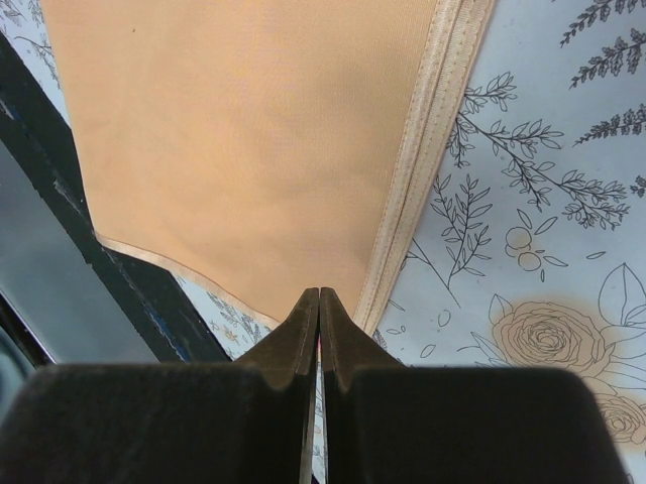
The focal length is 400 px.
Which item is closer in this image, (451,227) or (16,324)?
(451,227)

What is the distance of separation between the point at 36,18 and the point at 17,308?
0.583m

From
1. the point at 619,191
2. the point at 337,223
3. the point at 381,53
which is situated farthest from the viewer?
the point at 337,223

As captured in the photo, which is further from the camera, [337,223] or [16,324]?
[16,324]

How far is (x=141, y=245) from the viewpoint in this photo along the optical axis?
0.300m

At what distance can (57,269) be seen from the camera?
1.508ft

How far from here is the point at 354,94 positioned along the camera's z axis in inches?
6.29

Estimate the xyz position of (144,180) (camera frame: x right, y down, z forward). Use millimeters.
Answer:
(-123, -45, 272)

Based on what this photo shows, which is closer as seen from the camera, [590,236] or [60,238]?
[590,236]

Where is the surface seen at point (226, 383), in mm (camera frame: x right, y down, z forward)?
(-8, 11, 32)

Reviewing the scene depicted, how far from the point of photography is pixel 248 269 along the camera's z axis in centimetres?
25.2

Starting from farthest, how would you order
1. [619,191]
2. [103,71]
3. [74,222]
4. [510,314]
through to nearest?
[74,222] > [103,71] > [510,314] > [619,191]

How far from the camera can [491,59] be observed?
0.129 metres

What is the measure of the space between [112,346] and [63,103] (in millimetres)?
301

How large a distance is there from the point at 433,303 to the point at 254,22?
0.148 m

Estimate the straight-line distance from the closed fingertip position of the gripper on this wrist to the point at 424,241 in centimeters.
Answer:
5.6

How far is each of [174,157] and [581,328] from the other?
0.229 metres

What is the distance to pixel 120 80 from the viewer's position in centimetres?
23.7

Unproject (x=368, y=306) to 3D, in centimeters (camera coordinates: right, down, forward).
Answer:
(2.4, 3.1, 20.8)

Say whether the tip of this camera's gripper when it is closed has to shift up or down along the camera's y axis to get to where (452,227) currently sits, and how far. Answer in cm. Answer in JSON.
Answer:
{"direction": "up", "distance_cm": 2.7}

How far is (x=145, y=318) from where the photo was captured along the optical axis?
375 mm

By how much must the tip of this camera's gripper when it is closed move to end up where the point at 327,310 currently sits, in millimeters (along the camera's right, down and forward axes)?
(3, -1, -33)

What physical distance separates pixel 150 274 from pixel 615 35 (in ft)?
1.081

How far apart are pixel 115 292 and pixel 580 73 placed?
40.6cm

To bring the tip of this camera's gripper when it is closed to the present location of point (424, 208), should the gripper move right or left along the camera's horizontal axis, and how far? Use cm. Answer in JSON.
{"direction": "right", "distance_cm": 4.4}

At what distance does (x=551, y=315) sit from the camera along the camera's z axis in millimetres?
157

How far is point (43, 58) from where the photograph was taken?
0.896 ft
